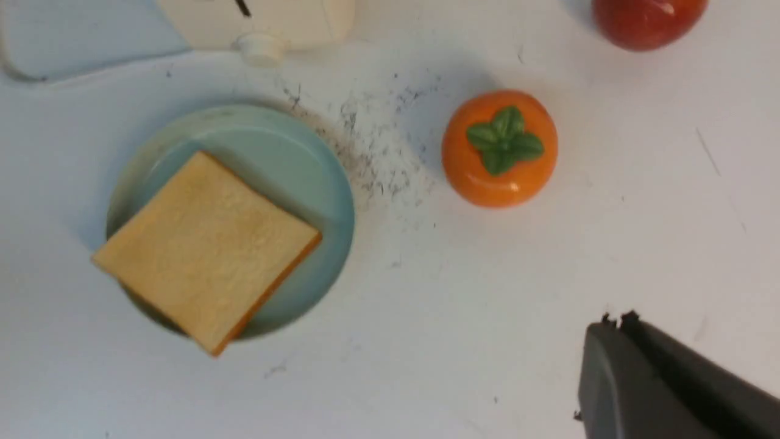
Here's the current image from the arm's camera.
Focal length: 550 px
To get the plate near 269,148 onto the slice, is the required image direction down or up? Down
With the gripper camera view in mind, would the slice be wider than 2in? Yes
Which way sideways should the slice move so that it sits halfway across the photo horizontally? Right
